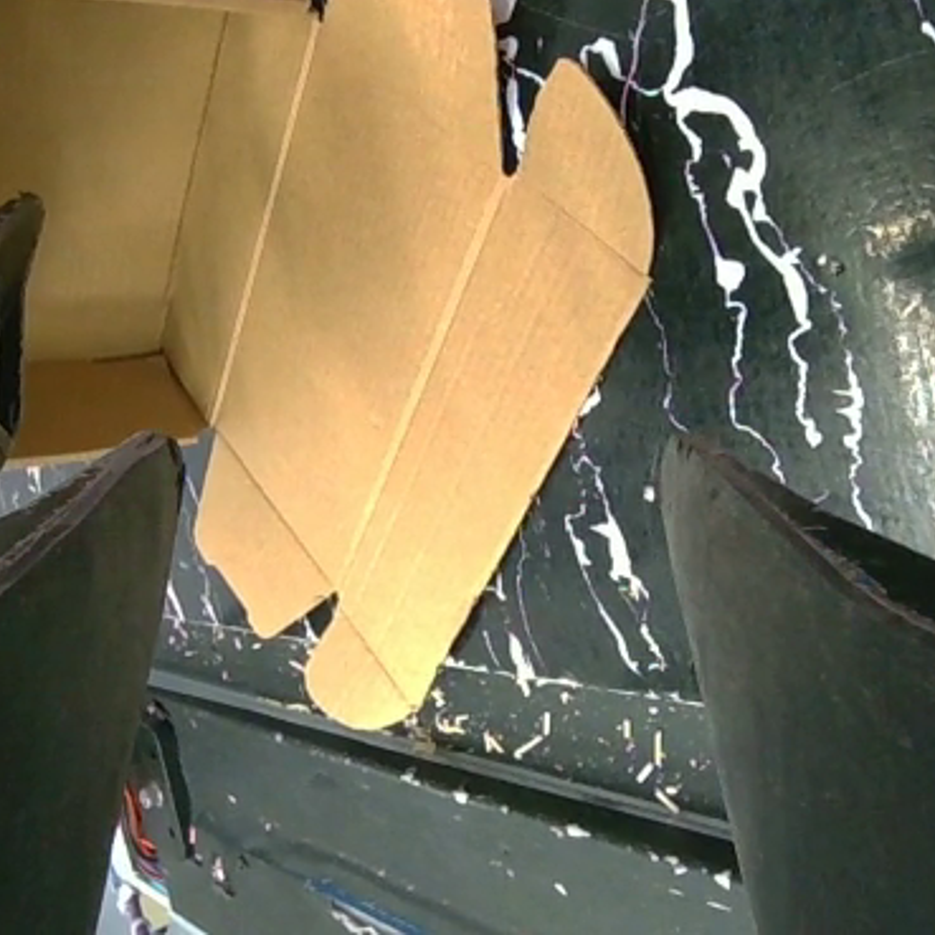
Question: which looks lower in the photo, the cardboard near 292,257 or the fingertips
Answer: the fingertips

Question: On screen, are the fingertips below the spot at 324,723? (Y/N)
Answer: N

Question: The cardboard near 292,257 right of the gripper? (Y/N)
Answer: N

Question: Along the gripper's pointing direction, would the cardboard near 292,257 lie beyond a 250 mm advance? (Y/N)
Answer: N

